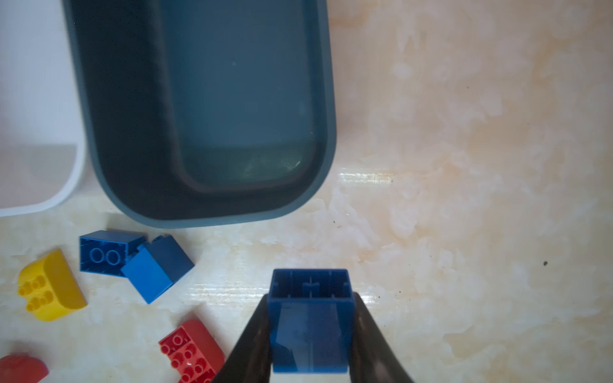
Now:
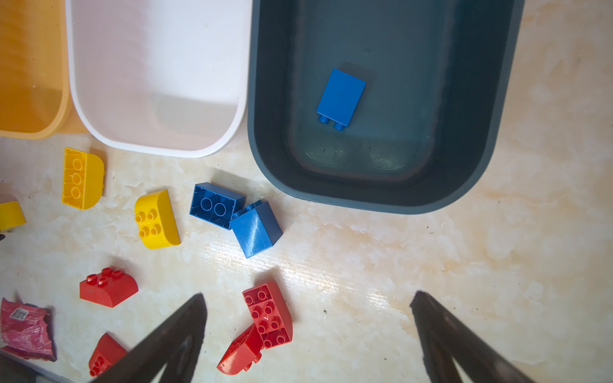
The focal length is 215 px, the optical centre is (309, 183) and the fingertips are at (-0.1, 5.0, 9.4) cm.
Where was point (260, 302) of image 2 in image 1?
[179, 347]
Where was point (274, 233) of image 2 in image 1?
[177, 268]
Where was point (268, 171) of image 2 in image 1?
[127, 208]
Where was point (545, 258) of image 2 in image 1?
[446, 225]
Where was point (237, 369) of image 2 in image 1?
out of view
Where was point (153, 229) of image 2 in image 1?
[42, 298]
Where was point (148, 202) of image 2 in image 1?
[33, 269]
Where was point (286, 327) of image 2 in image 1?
[214, 367]
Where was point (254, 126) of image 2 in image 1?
[100, 161]
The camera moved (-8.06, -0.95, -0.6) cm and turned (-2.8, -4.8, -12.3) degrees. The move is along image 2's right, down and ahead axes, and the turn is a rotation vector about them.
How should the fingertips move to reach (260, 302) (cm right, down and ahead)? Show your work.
In image 1: (179, 347)
Lens distortion: small
Without the rotation = (179, 347) rotated by (2.8, 4.8, 12.3) degrees = (178, 297)
Shift in x = 178 - 260 = -82 px
Pixels from centre = 178 - 309 = -131 px
Depth = (focal length · move right - pixels from centre · move ahead) / shift = (215 · (-8.06) - (-131) · (-0.6)) / (-82) = (-1732.9 - 78.6) / (-82) = -1811.5 / (-82) = 22.1 cm
Right of the camera ≈ -5.0 cm
Down from the camera ≈ 11.5 cm
From the fingertips = (right, down, depth) - fingertips = (-5.0, 11.5, 22.1) - (-0.1, 5.0, 9.4) = (-4.9, 6.5, 12.7) cm
Would the fingertips close on that exact spot? no
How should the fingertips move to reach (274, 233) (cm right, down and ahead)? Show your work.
In image 1: (177, 268)
Lens distortion: small
Without the rotation = (177, 268) rotated by (2.8, 4.8, 12.3) degrees = (189, 226)
Shift in x = 189 - 274 = -85 px
Pixels from centre = 189 - 309 = -120 px
Depth = (focal length · move right - pixels from centre · move ahead) / shift = (215 · (-8.06) - (-120) · (-0.6)) / (-85) = (-1732.9 - 72) / (-85) = -1804.9 / (-85) = 21.2 cm
Right of the camera ≈ -3.4 cm
Down from the camera ≈ 4.7 cm
From the fingertips = (right, down, depth) - fingertips = (-3.4, 4.7, 21.2) - (-0.1, 5.0, 9.4) = (-3.3, -0.3, 11.8) cm
Would the fingertips close on that exact spot? no
